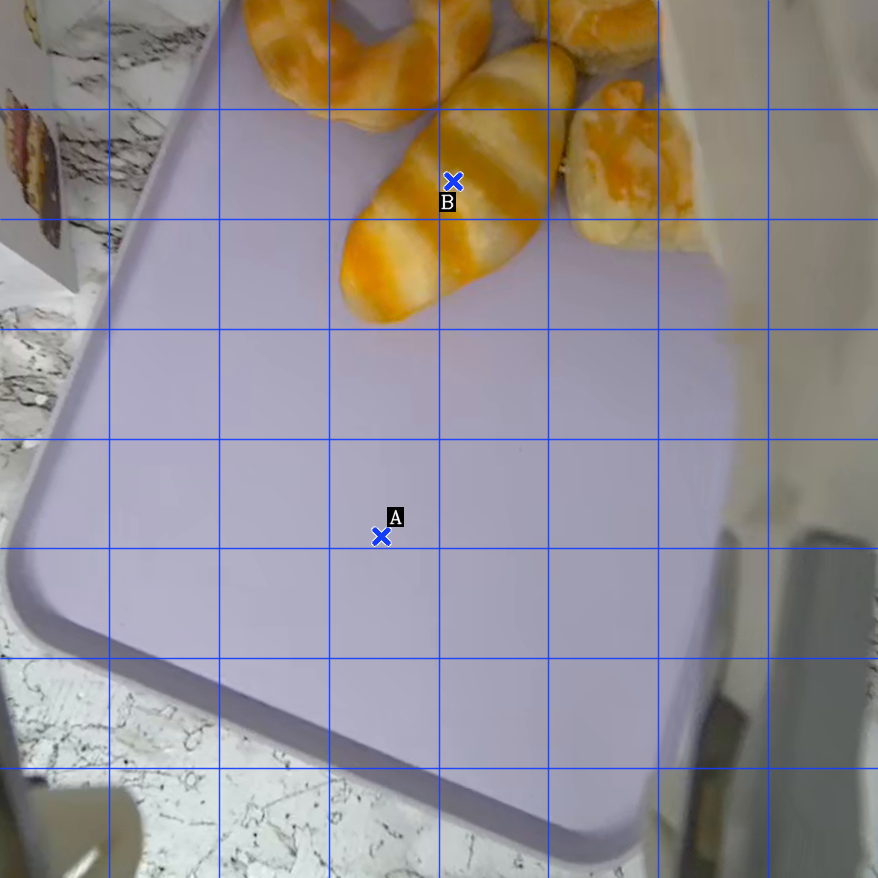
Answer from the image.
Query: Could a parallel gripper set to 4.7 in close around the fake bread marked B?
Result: yes
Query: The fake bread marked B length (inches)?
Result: 5.0
